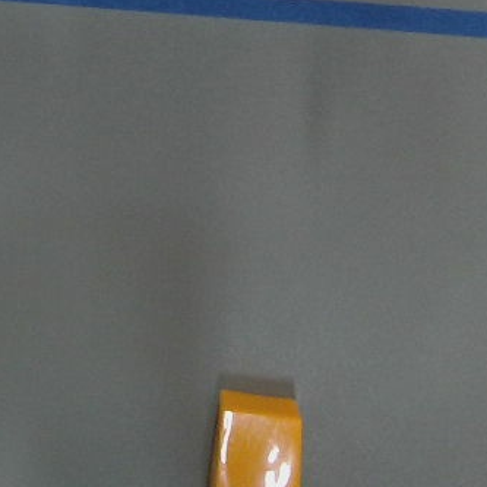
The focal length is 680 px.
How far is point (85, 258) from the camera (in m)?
0.28
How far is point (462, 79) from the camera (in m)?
0.27
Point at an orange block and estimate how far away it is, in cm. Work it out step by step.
Position in the image: (256, 449)
Opposite edges: (212, 455), (300, 461)
Apparent size = sqrt((300 - 212)**2 + (461 - 455)**2) = 88 px
Real size ~ 3.3 cm
Depth = focal length * real size / apparent size = 680 * 3.3 / 88 = 25.5 cm
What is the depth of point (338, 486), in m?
0.29
